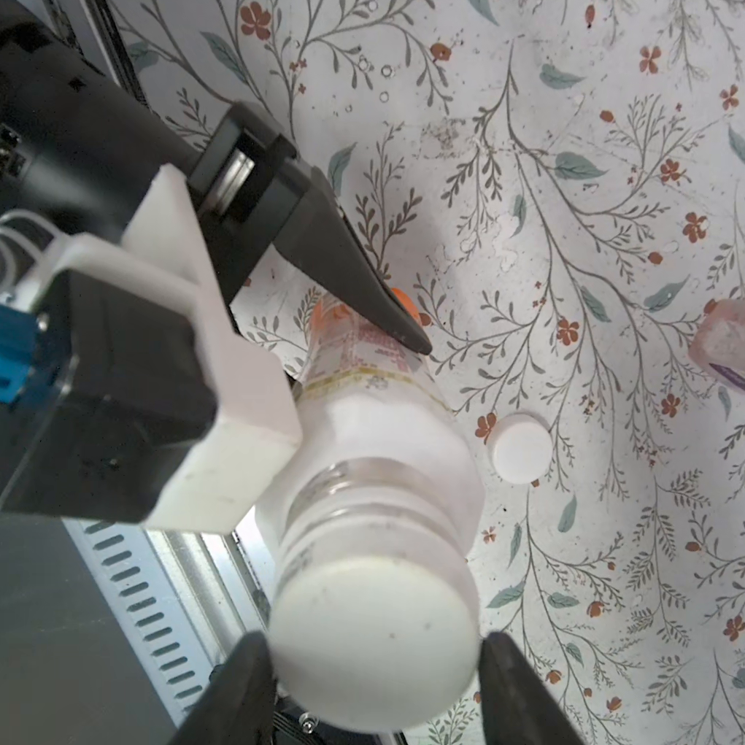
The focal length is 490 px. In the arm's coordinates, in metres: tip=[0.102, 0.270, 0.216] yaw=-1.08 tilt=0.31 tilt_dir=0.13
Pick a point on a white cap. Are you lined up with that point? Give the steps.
White cap: at (375, 622)
Where the gripper would land: (379, 664)
Gap right in the image: about -0.001 m
Gap up in the image: about 0.014 m
Image right, in the arm's axes = (cos(yaw), sin(yaw)) = (cos(-1.08), sin(-1.08)) = (0.471, -0.882)
Image up, in the arm's axes = (-sin(yaw), cos(yaw)) = (0.882, 0.471)
Move = gap right * image right + gap up * image up = -0.001 * (0.471, -0.882) + 0.014 * (0.882, 0.471) = (0.012, 0.007) m
New position = tip + move = (0.102, 0.270) + (0.012, 0.007) = (0.114, 0.277) m
Length of the move = sqrt(0.012^2 + 0.007^2) = 0.014 m
Lined up (within 0.02 m)? 0.014 < 0.02, so yes
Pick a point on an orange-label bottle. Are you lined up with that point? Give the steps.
Orange-label bottle: at (387, 457)
Where the gripper would land: (379, 664)
Gap right in the image: about 0.004 m
Gap up in the image: about 0.033 m
Image right, in the arm's axes = (cos(yaw), sin(yaw)) = (cos(-1.08), sin(-1.08)) = (0.471, -0.882)
Image up, in the arm's axes = (-sin(yaw), cos(yaw)) = (0.882, 0.471)
Move = gap right * image right + gap up * image up = 0.004 * (0.471, -0.882) + 0.033 * (0.882, 0.471) = (0.031, 0.012) m
New position = tip + move = (0.102, 0.270) + (0.031, 0.012) = (0.133, 0.282) m
Length of the move = sqrt(0.031^2 + 0.012^2) = 0.033 m
Lined up (within 0.02 m)? 0.033 >= 0.02, so no
